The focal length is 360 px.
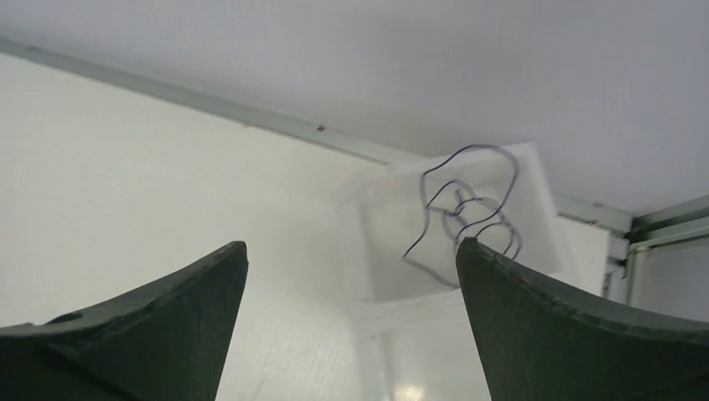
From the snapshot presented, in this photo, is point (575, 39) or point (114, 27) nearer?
point (575, 39)

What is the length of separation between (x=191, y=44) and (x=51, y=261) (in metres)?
0.272

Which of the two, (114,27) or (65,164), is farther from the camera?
(65,164)

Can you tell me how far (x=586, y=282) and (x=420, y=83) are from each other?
253 mm

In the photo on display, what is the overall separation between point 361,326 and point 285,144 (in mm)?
211

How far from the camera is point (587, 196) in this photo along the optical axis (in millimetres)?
374

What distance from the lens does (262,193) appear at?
1.279 ft

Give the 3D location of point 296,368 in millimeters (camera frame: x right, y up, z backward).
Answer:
(-55, -155, -338)

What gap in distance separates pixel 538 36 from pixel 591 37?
28 mm

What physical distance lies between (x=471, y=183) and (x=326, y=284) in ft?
0.576

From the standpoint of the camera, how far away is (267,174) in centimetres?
39.6

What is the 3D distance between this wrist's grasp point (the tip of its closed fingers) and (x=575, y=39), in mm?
183

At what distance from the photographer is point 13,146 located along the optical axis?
42.1 centimetres

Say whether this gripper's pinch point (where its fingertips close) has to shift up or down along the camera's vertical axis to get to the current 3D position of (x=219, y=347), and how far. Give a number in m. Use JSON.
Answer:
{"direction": "down", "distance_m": 0.029}

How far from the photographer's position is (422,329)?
1.117ft

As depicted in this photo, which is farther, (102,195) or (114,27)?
(102,195)

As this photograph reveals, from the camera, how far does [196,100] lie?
1.413 feet

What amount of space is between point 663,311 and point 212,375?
0.415 meters

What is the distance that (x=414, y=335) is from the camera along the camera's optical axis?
33.9cm

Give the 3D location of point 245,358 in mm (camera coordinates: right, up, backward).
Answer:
(-105, -148, -342)

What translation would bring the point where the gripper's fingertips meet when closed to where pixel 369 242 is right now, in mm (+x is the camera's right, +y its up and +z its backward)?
(15, -21, -213)

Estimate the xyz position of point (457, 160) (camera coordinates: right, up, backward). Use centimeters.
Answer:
(8.8, 3.7, -31.0)

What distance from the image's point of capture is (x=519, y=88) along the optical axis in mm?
261

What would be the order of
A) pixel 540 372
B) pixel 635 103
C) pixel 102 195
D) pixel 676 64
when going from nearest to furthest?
pixel 540 372
pixel 676 64
pixel 635 103
pixel 102 195

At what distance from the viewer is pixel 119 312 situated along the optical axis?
75mm

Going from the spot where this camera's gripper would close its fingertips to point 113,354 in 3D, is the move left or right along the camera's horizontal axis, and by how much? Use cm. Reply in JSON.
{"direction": "left", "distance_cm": 4.3}

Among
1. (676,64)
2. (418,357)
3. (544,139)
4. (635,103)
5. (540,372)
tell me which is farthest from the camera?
(418,357)
